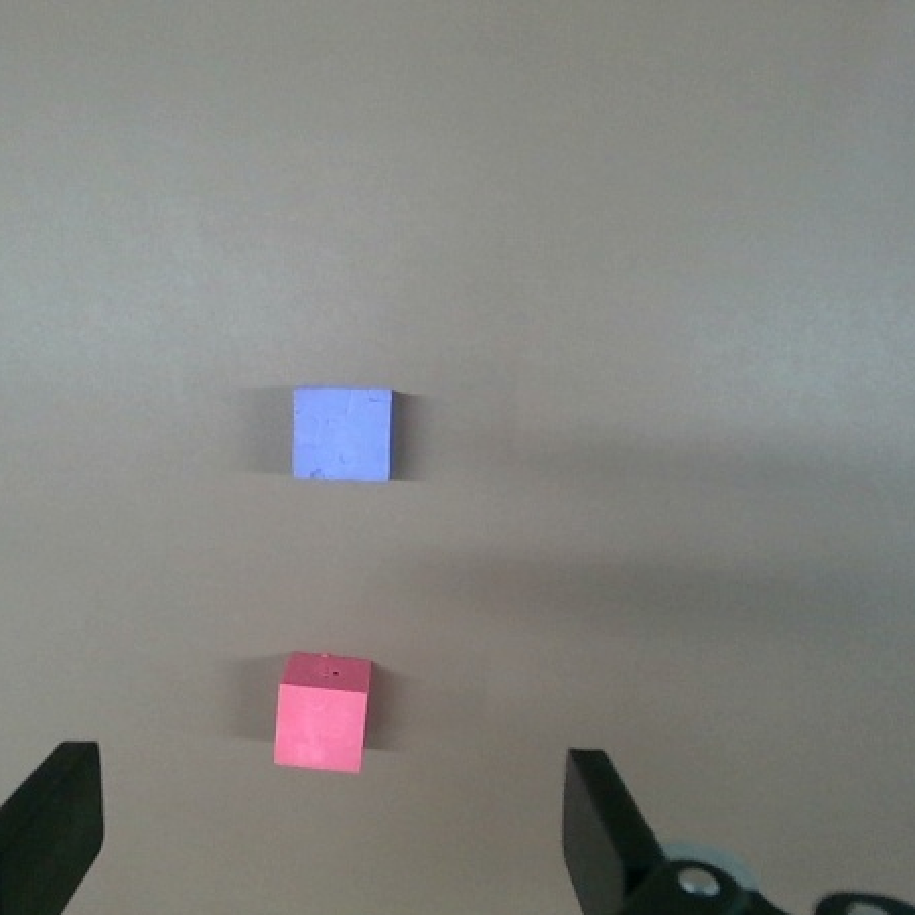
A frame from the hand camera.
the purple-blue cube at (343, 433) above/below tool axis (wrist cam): Up by 7.2cm
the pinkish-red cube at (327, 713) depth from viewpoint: 53.2cm
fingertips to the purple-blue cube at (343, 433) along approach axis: 34.6cm
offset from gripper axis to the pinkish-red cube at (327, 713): Left by 2.8cm and down by 11.7cm
